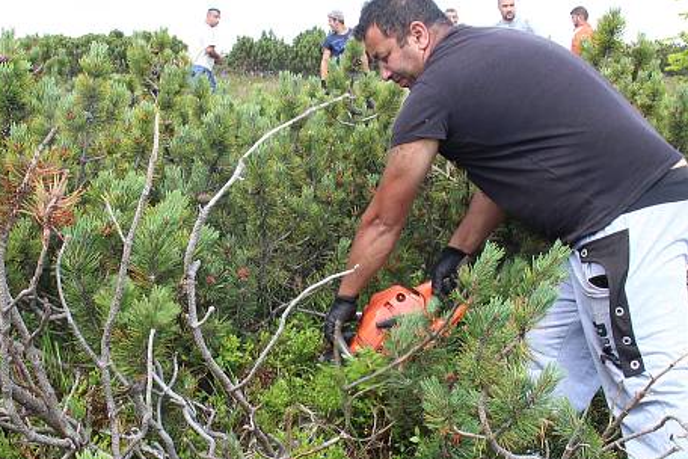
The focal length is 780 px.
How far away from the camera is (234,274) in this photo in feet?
10.8

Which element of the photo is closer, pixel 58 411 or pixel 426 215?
pixel 58 411

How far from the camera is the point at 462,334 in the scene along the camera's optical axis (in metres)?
2.55

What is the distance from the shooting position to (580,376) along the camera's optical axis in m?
3.41

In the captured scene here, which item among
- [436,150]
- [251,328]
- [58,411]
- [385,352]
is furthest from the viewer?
[251,328]

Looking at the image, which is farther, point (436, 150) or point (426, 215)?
point (426, 215)

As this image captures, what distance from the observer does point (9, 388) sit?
1942 millimetres

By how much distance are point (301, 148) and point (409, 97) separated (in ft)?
3.08

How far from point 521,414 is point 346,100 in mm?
2669

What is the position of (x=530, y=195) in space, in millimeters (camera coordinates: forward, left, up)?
(3046, -711, 129)

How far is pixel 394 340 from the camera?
2.46 m

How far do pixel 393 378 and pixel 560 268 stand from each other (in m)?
0.65

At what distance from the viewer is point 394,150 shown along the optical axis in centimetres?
298

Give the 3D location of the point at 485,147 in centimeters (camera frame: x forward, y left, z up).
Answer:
(304, -54, 31)

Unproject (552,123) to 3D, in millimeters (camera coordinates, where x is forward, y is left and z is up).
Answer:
(2975, -775, 395)

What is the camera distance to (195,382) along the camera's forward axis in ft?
8.21

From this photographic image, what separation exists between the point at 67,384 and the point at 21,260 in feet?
1.55

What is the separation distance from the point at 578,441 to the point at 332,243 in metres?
1.75

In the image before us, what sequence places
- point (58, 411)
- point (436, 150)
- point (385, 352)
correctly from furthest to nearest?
point (436, 150) > point (385, 352) > point (58, 411)

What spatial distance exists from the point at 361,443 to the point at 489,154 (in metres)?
1.23

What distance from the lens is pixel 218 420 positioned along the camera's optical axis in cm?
303

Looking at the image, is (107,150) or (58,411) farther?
(107,150)

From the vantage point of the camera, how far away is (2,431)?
2673mm
